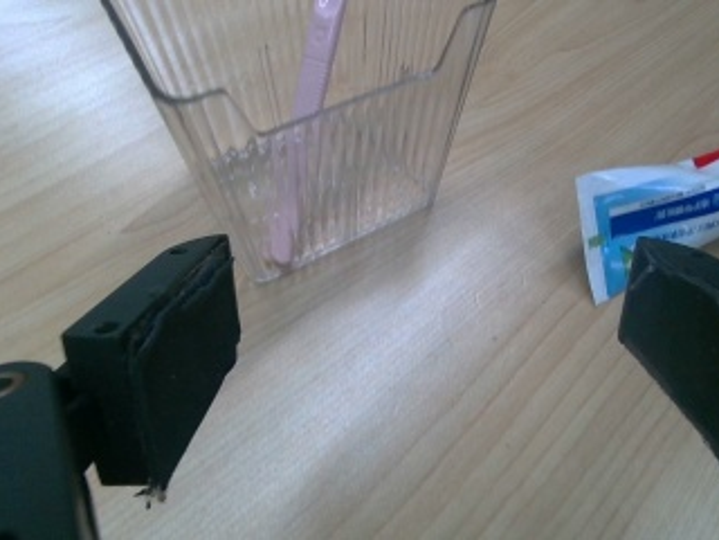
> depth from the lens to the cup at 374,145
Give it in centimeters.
17.8 cm
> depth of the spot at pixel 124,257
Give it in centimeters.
22.7 cm
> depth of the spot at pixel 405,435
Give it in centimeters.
18.6 cm
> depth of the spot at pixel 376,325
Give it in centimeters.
20.9 cm
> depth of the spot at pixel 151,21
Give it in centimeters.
19.0 cm
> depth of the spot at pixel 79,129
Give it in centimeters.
26.7 cm
